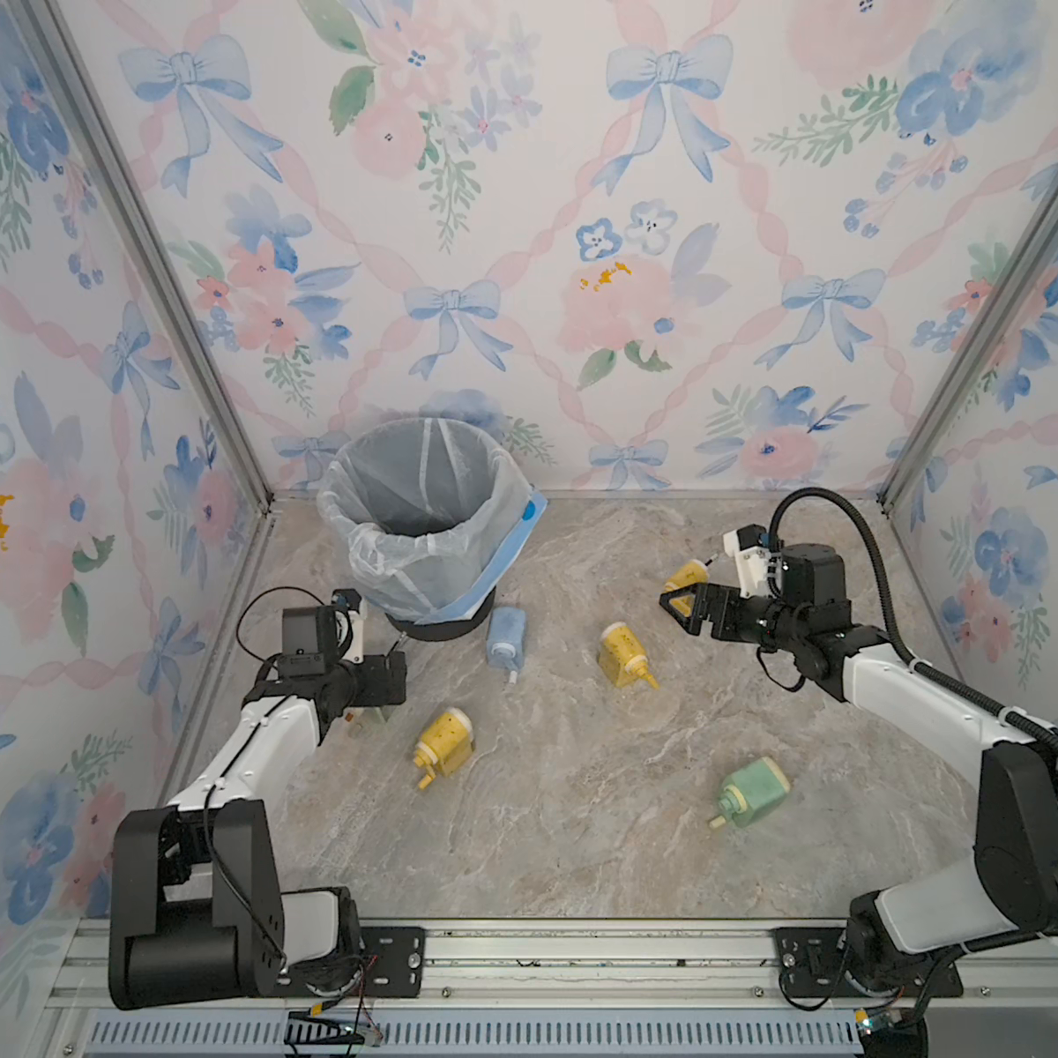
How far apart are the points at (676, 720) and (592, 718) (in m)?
0.121
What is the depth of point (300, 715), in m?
0.603
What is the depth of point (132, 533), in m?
0.879
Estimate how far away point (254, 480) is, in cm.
120.9
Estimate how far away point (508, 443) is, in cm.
117.8
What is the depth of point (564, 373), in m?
1.074
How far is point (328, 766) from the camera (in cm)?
90.6
